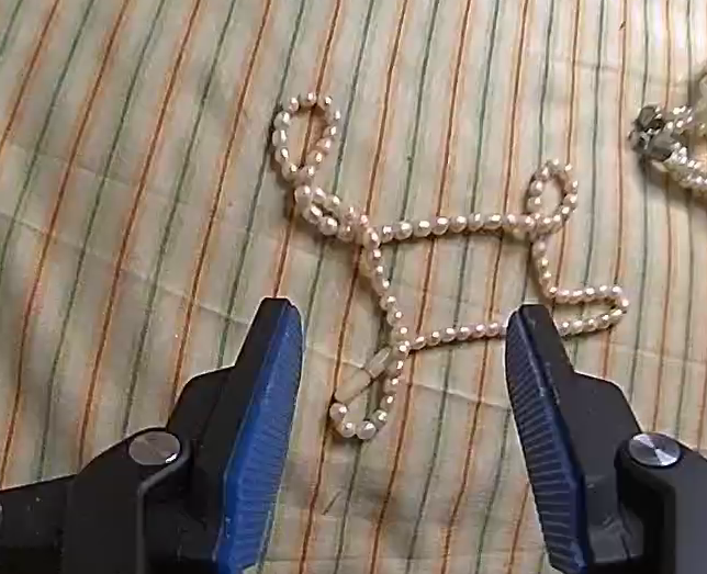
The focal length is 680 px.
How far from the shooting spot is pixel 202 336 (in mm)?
155

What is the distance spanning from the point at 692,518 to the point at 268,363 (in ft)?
0.213

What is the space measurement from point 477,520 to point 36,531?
11.9cm

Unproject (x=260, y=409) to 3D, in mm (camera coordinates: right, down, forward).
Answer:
(-13, 18, 96)

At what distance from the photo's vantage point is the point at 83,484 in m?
0.079

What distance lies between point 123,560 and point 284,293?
98 mm

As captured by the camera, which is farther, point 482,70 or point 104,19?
point 482,70

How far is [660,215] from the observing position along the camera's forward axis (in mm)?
190

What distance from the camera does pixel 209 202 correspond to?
0.518ft

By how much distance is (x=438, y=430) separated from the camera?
16.6cm

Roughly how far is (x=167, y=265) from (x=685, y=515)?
0.121 metres

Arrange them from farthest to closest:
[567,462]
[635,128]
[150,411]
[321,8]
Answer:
1. [635,128]
2. [321,8]
3. [150,411]
4. [567,462]

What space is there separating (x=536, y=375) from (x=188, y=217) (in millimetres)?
91

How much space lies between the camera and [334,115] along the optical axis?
6.59 inches

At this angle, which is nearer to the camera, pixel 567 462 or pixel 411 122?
pixel 567 462

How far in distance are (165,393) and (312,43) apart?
96 mm

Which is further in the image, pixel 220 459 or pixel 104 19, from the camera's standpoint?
pixel 104 19

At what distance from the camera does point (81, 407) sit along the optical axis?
0.478ft

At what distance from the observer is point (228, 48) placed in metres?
0.162

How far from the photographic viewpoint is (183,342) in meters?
0.153

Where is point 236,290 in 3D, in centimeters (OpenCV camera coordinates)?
(-2.7, 0.1, 15.8)

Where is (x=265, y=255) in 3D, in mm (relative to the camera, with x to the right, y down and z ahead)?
(-21, -7, 160)

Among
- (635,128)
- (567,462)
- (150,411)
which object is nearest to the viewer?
(567,462)
